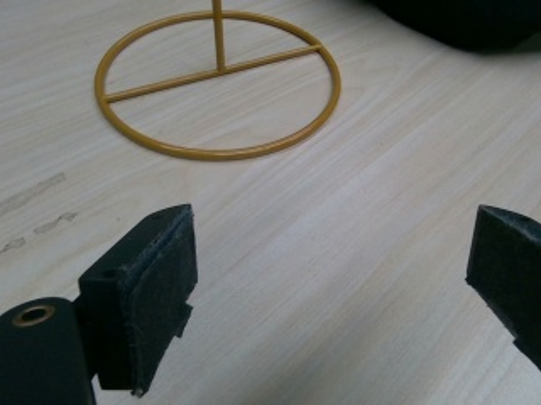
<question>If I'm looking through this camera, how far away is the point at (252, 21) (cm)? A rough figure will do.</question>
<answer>30 centimeters</answer>
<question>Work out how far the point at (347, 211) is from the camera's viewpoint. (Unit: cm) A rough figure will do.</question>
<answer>19 centimeters</answer>
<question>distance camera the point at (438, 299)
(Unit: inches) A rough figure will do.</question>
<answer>6 inches</answer>
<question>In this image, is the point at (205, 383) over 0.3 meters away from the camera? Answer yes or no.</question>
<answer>no</answer>
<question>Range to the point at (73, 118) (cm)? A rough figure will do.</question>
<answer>23 centimeters</answer>
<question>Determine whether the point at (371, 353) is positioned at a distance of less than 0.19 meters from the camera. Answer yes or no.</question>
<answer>yes</answer>
